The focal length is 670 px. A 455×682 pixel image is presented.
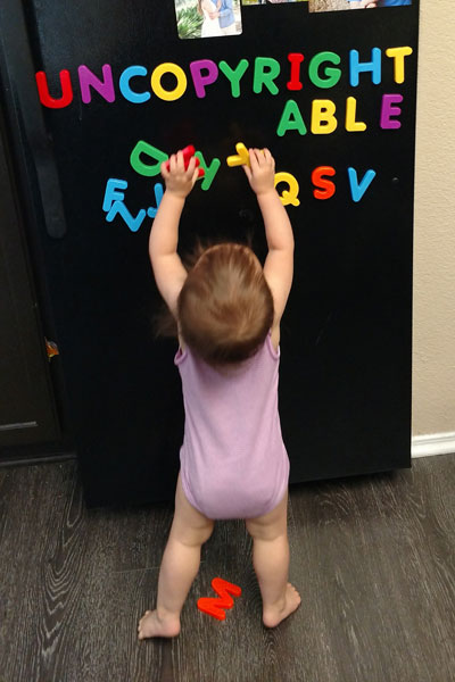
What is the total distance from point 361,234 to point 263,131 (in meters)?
0.32

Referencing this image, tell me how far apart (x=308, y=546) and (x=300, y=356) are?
0.48m

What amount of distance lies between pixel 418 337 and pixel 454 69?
2.17 feet

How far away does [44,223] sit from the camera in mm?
1395

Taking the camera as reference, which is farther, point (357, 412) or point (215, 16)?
point (357, 412)

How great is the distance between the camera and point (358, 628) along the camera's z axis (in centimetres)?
144

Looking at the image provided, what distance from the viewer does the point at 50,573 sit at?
162cm

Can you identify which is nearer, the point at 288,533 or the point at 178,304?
the point at 178,304

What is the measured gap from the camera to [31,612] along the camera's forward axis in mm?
1524

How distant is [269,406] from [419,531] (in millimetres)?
686

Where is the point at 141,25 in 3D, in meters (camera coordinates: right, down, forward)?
(-0.16, -0.60, 1.27)

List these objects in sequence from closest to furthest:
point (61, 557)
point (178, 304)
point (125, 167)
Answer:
point (178, 304) < point (125, 167) < point (61, 557)

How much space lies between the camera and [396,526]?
5.56 feet

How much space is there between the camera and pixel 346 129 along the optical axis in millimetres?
1393

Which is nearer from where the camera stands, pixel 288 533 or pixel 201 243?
pixel 201 243

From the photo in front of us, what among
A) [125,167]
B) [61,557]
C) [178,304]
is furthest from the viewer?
[61,557]

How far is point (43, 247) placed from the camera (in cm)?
142

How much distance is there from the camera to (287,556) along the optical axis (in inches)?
55.5

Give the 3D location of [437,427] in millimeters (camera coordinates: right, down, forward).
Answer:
(605, 251, 1920)

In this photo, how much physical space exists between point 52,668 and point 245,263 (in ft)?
3.12

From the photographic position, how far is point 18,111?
1.31 metres

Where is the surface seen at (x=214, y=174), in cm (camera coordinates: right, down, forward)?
(-3, -35, 138)

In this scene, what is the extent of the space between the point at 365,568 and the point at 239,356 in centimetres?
78
